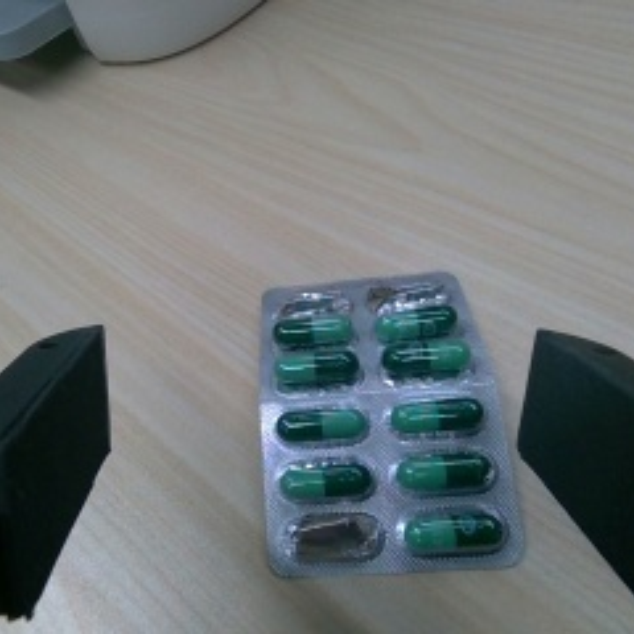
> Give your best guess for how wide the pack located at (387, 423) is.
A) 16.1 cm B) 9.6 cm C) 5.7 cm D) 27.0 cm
C) 5.7 cm
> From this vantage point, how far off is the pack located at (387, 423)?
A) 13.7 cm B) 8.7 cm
A) 13.7 cm
